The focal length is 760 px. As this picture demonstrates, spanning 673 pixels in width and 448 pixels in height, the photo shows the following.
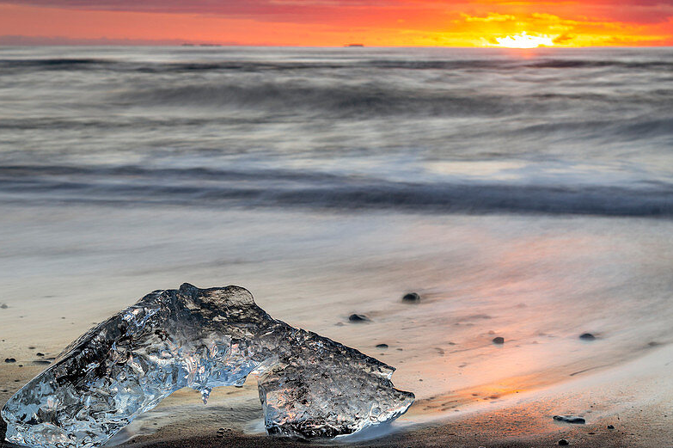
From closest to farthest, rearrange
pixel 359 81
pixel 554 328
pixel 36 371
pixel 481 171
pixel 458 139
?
pixel 36 371
pixel 554 328
pixel 481 171
pixel 458 139
pixel 359 81

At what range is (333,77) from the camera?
2134 cm

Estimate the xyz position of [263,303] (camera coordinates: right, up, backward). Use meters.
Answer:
(-0.33, -0.36, -3.43)

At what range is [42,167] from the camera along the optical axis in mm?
9253

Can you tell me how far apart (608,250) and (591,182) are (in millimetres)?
3282

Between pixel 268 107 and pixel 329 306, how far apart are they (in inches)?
570

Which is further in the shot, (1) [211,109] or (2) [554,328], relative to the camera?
(1) [211,109]

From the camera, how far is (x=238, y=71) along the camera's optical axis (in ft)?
79.2

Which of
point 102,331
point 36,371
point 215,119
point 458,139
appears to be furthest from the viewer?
point 215,119

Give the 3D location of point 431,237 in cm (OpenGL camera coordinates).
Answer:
(66, -10, -527)

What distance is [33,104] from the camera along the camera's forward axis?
17254 millimetres

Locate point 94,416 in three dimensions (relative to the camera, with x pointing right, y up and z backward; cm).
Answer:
(-58, -46, -185)

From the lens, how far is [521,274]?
13.4 feet

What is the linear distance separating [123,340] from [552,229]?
4.31 metres

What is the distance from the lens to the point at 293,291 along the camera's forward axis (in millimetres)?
3646

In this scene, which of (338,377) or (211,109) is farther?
(211,109)

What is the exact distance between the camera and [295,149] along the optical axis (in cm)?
1113

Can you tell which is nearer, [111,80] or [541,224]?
[541,224]

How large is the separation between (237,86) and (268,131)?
659 centimetres

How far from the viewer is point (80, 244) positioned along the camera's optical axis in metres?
4.79

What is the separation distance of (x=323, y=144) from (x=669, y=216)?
6.34m

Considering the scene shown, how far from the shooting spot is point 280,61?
33426 mm

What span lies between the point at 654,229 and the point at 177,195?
427cm
